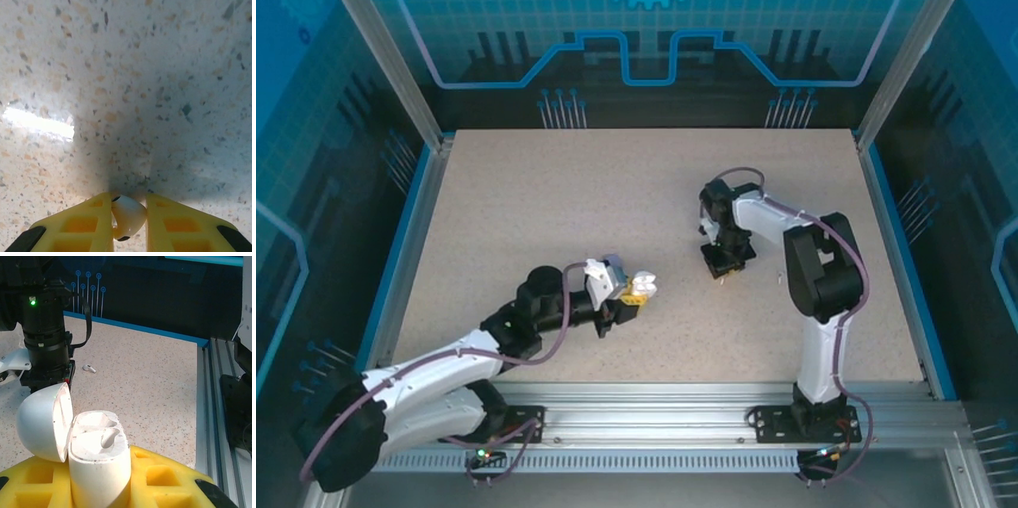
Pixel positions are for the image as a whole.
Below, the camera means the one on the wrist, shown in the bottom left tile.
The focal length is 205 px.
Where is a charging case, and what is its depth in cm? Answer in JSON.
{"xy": [99, 465], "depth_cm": 5.7}
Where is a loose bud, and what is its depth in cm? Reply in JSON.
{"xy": [88, 368], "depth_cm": 46.0}
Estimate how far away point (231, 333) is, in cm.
60.3
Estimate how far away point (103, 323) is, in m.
0.698
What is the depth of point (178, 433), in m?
0.340
